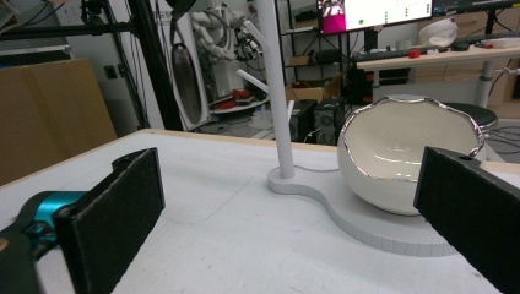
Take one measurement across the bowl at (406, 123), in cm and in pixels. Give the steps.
Real size: about 13.1 cm
Edge pixels: (355, 193), (443, 106)
Size in pixels = sqrt((443 - 355)^2 + (193 - 106)^2) = 124 px
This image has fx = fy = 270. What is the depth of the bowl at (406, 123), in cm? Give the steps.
Depth = focal length * real size / size in pixels = 270 * 13.1 / 124 = 28.5 cm
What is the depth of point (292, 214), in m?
0.320
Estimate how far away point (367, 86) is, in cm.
257.1
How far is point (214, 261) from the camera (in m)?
0.270
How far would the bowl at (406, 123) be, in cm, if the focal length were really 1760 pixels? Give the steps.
Depth = focal length * real size / size in pixels = 1760 * 13.1 / 124 = 185.9 cm
